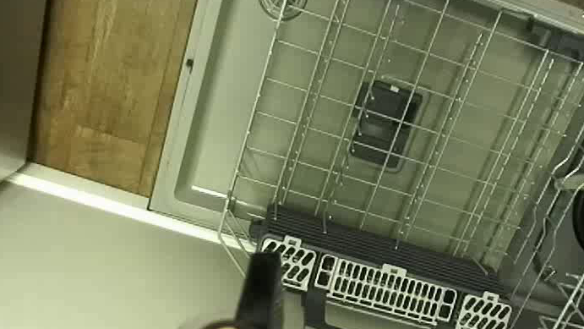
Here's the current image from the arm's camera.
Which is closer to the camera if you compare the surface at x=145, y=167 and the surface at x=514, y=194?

the surface at x=514, y=194

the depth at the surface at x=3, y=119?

1215 mm

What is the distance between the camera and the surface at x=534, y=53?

1087 mm

